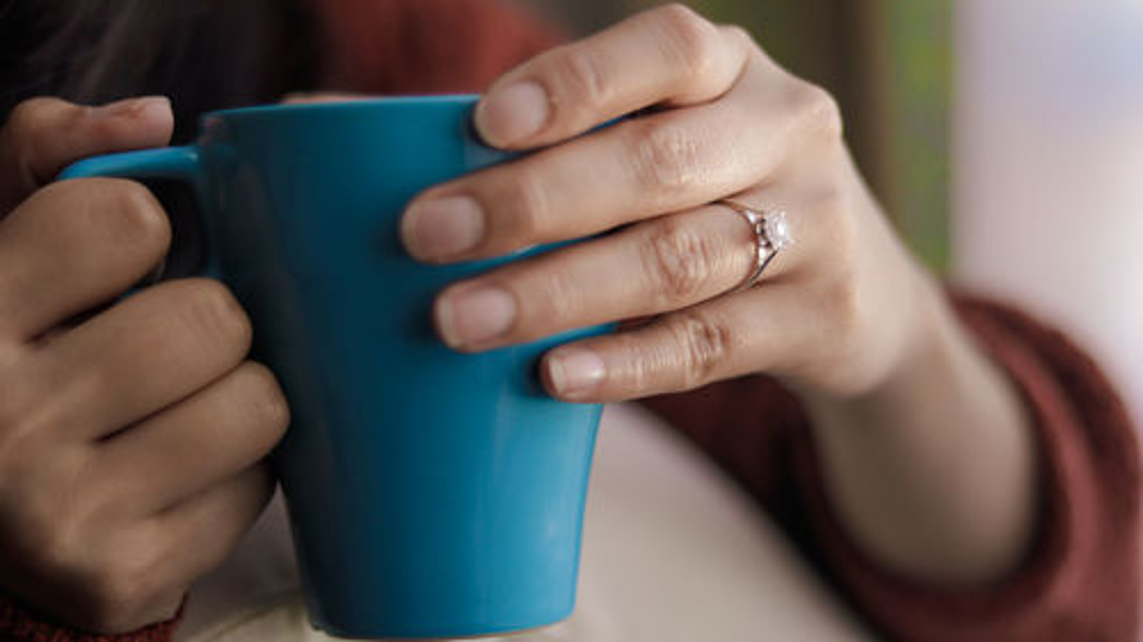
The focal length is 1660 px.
[request] Find the depth of the diamond ring at (762, 236). Report lengths in centimeters. Leave out the unit.
[reply] 36.8
[request] Find the depth of the blue ceramic mug at (378, 380). Report lengths in centimeters. Leave out the unit.
[reply] 32.1
[request] How long is the blue ceramic mug at (378, 380) from one end to the other? Report lengths in centimeters. Leave out the unit.
[reply] 11.3
